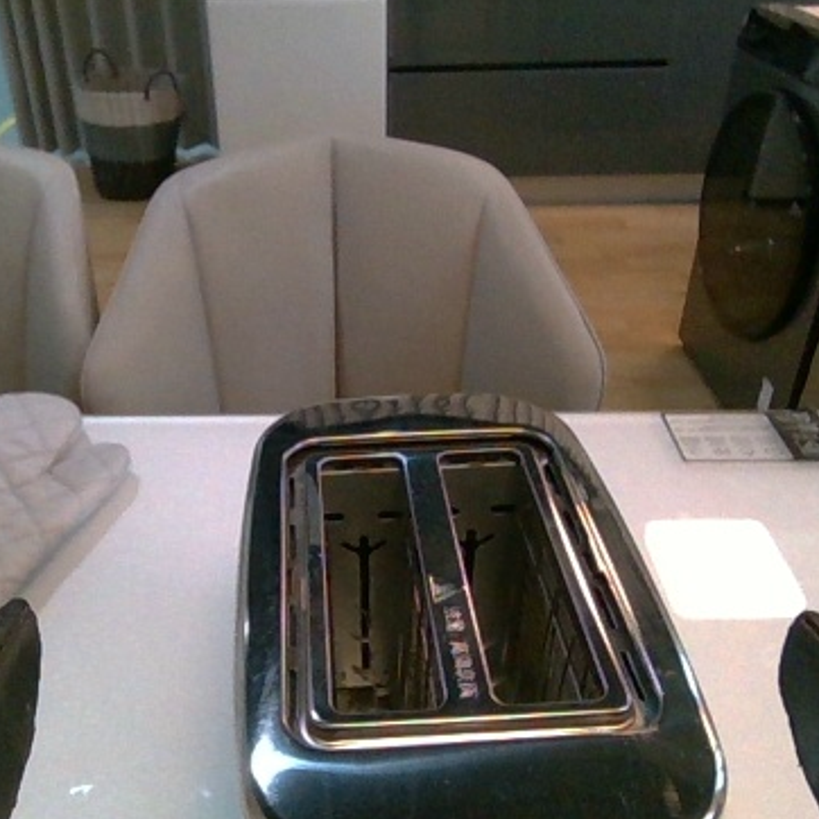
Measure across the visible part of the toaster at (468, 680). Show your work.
True span ≈ 15.0 cm
Endpoints: (238, 680), (695, 680)
Apparent span = 695 - 238 = 457 px
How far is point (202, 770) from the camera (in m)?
0.488
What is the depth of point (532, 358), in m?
0.867
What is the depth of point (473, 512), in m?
0.423
